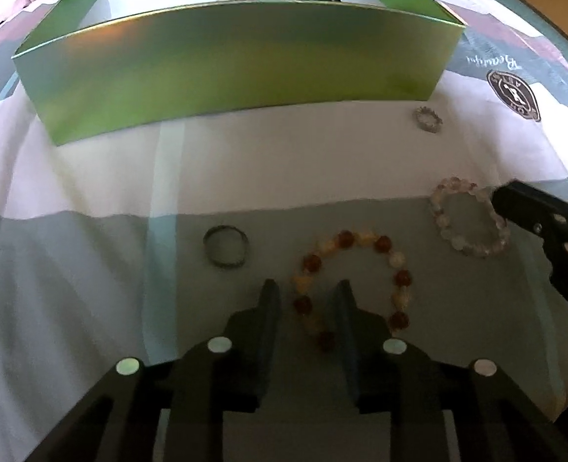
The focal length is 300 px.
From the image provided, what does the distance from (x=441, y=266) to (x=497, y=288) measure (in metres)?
0.041

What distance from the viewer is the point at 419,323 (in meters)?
0.125

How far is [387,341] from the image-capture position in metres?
0.079

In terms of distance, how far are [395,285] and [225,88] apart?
5.38 inches

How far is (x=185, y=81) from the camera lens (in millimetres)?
143

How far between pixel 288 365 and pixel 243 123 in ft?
0.429

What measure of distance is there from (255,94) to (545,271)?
218 mm

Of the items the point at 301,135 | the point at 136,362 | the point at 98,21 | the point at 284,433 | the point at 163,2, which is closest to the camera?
the point at 136,362

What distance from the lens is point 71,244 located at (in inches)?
4.88

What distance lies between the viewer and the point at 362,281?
0.132 m

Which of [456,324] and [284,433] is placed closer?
[284,433]

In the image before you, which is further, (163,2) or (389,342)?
(163,2)

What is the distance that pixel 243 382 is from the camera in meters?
0.071

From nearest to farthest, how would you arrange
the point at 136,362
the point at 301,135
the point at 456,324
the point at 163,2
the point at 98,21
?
the point at 136,362
the point at 456,324
the point at 301,135
the point at 98,21
the point at 163,2

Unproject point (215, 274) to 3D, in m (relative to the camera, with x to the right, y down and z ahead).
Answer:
(-0.030, 0.019, 0.128)

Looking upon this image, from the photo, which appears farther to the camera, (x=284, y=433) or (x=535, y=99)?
(x=535, y=99)

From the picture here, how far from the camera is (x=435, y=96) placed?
205 millimetres

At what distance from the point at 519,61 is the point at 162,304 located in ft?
1.695

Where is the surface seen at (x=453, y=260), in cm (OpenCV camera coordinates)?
(8.9, 1.6, 14.2)

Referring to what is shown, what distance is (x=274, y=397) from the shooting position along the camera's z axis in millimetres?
107

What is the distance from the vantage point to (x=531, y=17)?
1.986ft

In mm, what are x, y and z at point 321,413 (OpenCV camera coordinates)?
(14, 73, 105)

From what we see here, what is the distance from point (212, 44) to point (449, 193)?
0.512ft
